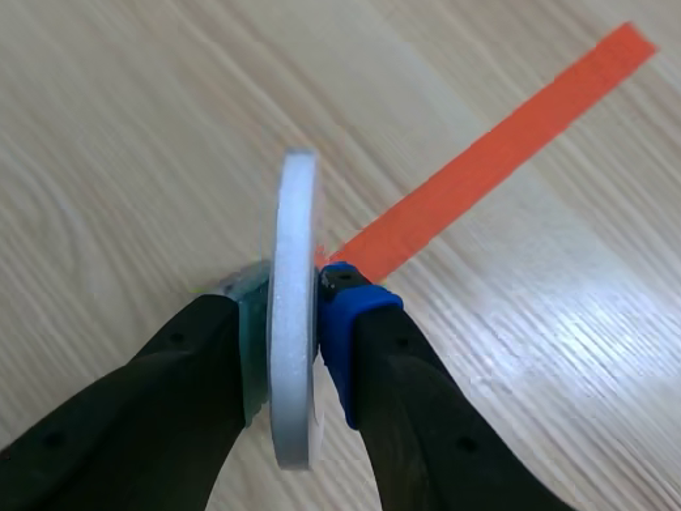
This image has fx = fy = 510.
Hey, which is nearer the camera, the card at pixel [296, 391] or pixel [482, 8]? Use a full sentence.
For the card at pixel [296, 391] versus pixel [482, 8], closer to the camera is the card at pixel [296, 391].
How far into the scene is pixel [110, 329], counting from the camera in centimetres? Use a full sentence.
Pixel [110, 329] has a depth from the camera of 19.2 centimeters.
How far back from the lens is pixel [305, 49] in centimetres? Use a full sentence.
The distance between the lens and pixel [305, 49] is 22.9 centimeters.
